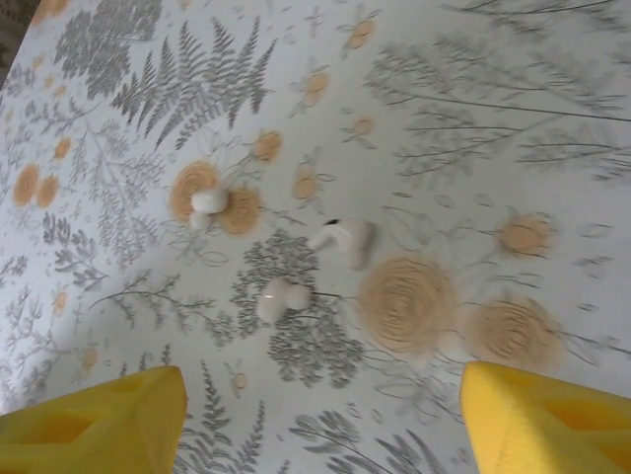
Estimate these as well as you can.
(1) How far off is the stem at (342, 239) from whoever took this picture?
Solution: 172mm.
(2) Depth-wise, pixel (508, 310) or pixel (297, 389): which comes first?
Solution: Pixel (508, 310).
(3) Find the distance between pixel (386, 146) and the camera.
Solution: 183mm.
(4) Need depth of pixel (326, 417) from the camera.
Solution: 168mm.
